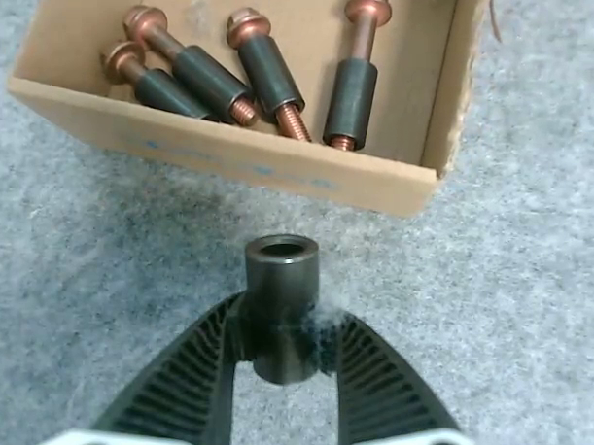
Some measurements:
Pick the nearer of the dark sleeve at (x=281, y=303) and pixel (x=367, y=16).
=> dark sleeve at (x=281, y=303)
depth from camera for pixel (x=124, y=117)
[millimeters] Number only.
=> 147
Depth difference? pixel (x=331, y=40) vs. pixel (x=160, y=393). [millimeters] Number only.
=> 113
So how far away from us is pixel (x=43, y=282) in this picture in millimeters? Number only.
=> 192
